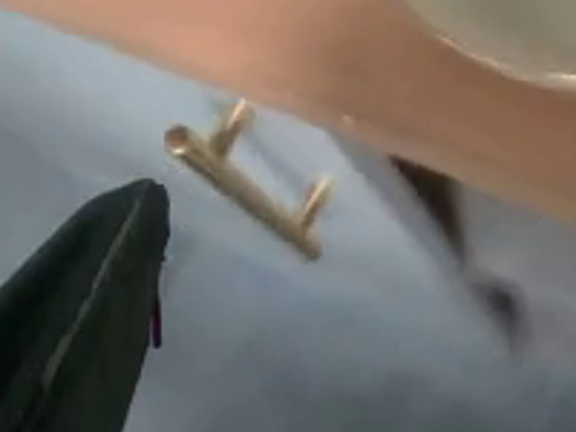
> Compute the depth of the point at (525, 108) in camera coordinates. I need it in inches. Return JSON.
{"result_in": 8.2}
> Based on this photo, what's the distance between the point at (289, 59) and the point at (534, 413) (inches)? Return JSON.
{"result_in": 30.7}
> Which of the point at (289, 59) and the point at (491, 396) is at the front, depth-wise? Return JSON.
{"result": "point at (289, 59)"}
